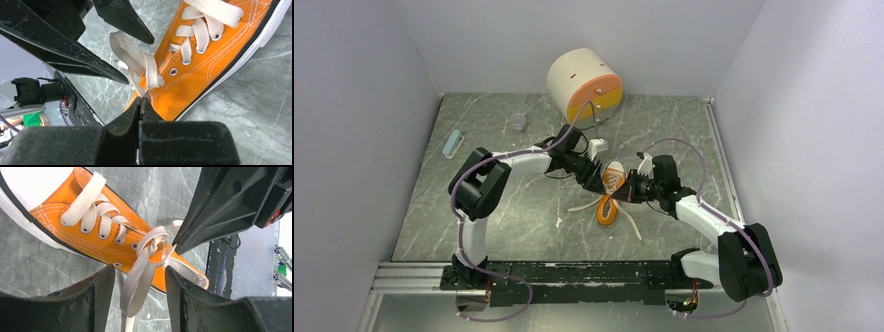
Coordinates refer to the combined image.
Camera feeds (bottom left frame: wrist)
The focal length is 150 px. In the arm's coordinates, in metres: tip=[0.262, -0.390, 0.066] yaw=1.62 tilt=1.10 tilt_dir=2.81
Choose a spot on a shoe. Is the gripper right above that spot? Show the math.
Shoe: pixel (86, 241)
Spot straight below the gripper: (139, 267)
Offset right in the picture ≈ -0.048 m
Offset up in the picture ≈ 0.025 m
Picture right, in the arm's axes = (cos(yaw), sin(yaw)) = (cos(1.62), sin(1.62)) = (-0.049, 0.999)
Picture up, in the arm's axes = (-sin(yaw), cos(yaw)) = (-0.999, -0.049)
Move = offset right * picture right + offset up * picture up = -0.048 * (-0.049, 0.999) + 0.025 * (-0.999, -0.049) = (-0.023, -0.049) m
New position = tip + move = (0.262, -0.390) + (-0.023, -0.049) = (0.239, -0.439) m
Distance to move = sqrt((-0.023)^2 + (-0.049)^2) = 0.054 m
Lined up (within 0.02 m)? 0.054 >= 0.02, so no
